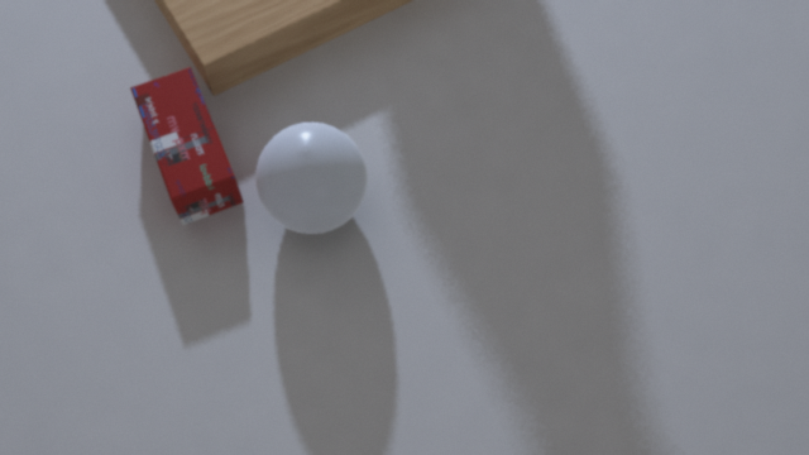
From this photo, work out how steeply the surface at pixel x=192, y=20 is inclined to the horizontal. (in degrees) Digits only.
0
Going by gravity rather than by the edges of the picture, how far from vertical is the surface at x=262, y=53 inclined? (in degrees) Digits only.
0
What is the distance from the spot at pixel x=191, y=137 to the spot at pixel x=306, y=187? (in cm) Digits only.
6
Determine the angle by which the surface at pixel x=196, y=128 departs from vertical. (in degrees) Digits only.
90
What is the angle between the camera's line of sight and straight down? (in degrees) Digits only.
27
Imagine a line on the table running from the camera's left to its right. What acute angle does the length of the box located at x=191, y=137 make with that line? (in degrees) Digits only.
67
